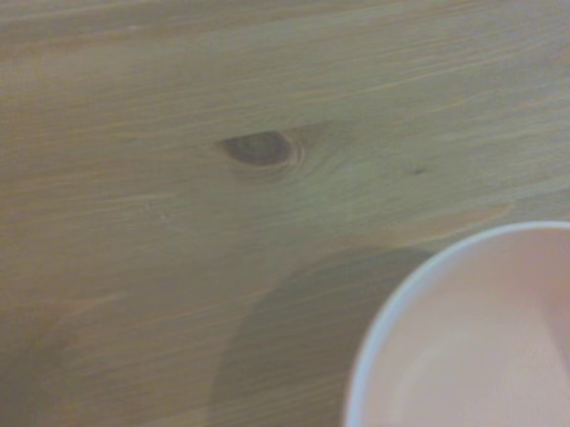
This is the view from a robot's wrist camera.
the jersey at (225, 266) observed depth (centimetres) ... can't see any jersey
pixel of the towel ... not in frame
